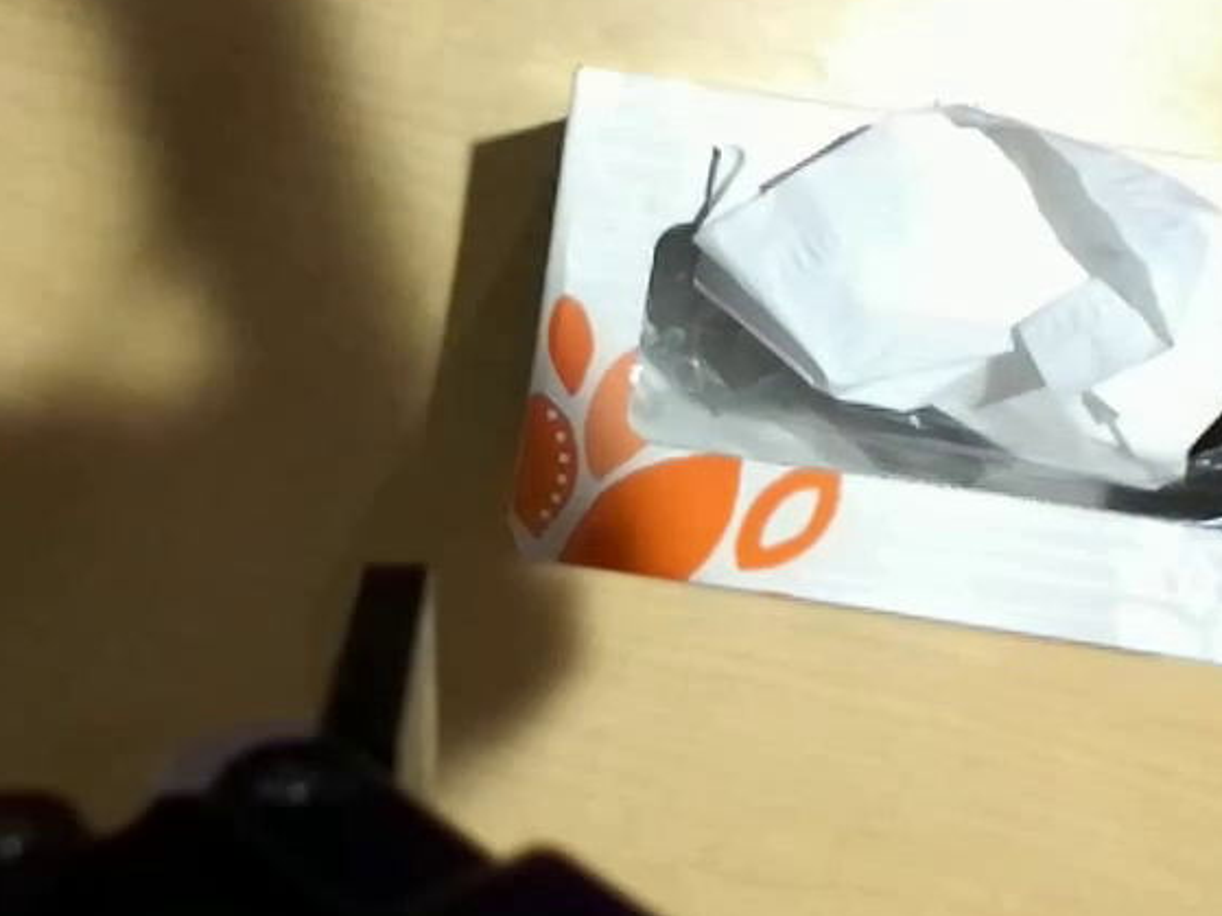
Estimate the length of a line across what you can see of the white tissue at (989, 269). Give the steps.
Real size ~ 6.5 cm
Opposite edges: (943, 412), (1036, 130)
Size in pixels = sqrt((1036 - 943)**2 + (412 - 130)**2) = 297 px
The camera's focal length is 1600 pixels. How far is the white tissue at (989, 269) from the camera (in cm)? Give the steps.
Depth = focal length * real size / size in pixels = 1600 * 6.5 / 297 = 35.0 cm
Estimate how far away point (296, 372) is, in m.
0.510
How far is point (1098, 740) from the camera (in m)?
0.522
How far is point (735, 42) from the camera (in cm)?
49.5
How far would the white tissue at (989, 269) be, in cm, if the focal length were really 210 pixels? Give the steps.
Depth = focal length * real size / size in pixels = 210 * 6.5 / 297 = 4.6 cm
